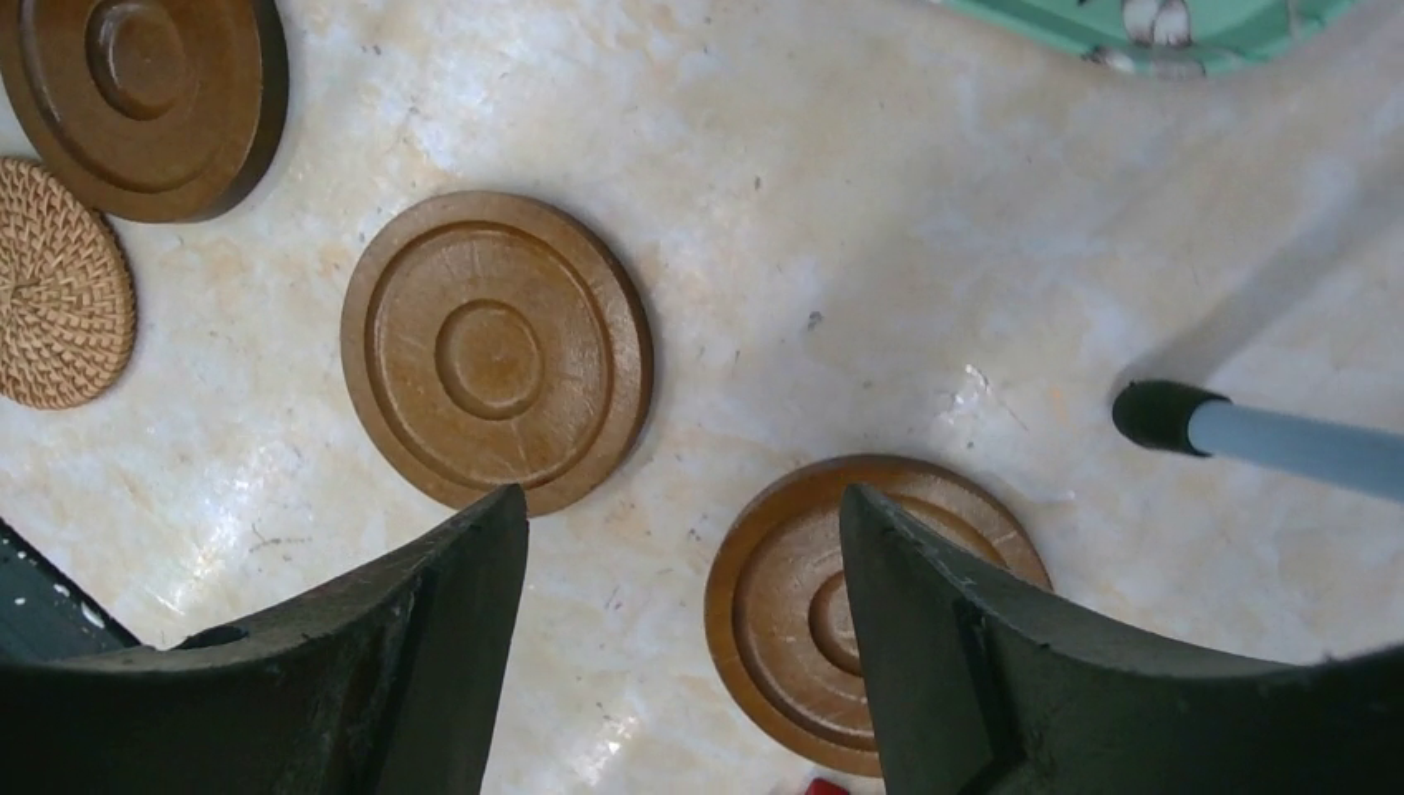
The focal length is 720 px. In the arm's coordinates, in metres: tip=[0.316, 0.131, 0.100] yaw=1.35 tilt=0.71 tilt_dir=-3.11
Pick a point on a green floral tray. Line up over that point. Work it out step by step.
Green floral tray: at (1153, 37)
Spot straight below the gripper: (743, 418)
Error right in the image ≈ 0.105 m
Error up in the image ≈ 0.107 m
Image right, in the arm's axes = (cos(yaw), sin(yaw)) = (cos(1.35), sin(1.35)) = (0.219, 0.976)
Image up, in the arm's axes = (-sin(yaw), cos(yaw)) = (-0.976, 0.219)
Move = error right × image right + error up × image up = 0.105 × (0.219, 0.976) + 0.107 × (-0.976, 0.219) = (-0.081, 0.126) m
Target = tip + move = (0.316, 0.131) + (-0.081, 0.126) = (0.235, 0.257) m
Length of the move = √((-0.081)² + 0.126²) = 0.150 m
Lined up already (within 0.02 m)? 0.150 ≥ 0.02, so no
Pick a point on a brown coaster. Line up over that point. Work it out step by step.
Brown coaster: at (494, 327)
Spot straight below the gripper: (743, 418)
Error right in the image ≈ -0.083 m
Error up in the image ≈ 0.027 m
Image right, in the arm's axes = (cos(yaw), sin(yaw)) = (cos(1.35), sin(1.35)) = (0.219, 0.976)
Image up, in the arm's axes = (-sin(yaw), cos(yaw)) = (-0.976, 0.219)
Move = error right × image right + error up × image up = -0.083 × (0.219, 0.976) + 0.027 × (-0.976, 0.219) = (-0.045, -0.075) m
Target = tip + move = (0.316, 0.131) + (-0.045, -0.075) = (0.271, 0.056) m
Length of the move = √((-0.045)² + (-0.075)²) = 0.087 m
Lined up already (within 0.02 m)? 0.087 ≥ 0.02, so no
